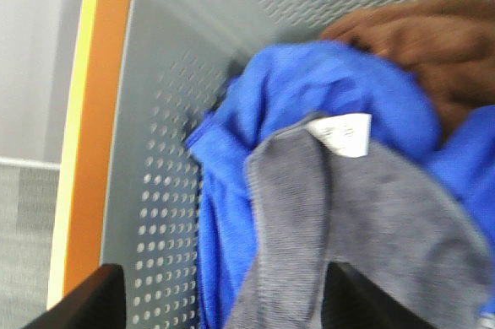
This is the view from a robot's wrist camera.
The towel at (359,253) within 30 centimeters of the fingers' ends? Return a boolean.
True
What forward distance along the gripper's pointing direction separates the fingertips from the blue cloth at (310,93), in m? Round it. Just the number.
0.17
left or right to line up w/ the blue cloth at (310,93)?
right
